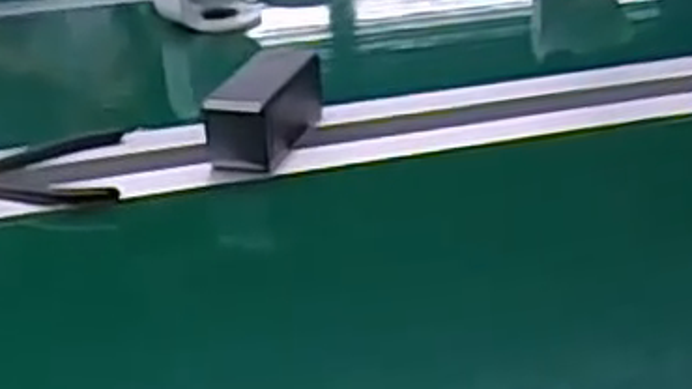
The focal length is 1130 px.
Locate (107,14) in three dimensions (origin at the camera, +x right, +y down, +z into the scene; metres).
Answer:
(-0.285, -0.217, 1.413)

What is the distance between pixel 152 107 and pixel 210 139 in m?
0.641

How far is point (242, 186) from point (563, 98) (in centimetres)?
30.4

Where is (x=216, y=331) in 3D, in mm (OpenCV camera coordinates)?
(-95, 102, 848)

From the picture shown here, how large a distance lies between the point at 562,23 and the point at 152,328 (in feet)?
2.364

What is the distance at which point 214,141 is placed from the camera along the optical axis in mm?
849

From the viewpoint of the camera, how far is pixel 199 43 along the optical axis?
3.956 ft

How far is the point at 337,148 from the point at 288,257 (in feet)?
0.320

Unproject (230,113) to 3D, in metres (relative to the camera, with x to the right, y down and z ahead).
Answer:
(-0.082, -0.059, 0.839)

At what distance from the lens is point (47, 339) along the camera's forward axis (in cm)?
79.0

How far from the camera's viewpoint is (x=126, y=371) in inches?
31.86

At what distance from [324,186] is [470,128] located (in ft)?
0.437

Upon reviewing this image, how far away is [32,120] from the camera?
1.445 m

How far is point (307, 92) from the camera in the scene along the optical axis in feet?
3.018

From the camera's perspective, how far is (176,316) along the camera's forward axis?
83.5 cm

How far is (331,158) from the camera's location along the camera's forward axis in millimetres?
885

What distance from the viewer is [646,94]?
0.978 meters

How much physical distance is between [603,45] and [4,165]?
754mm
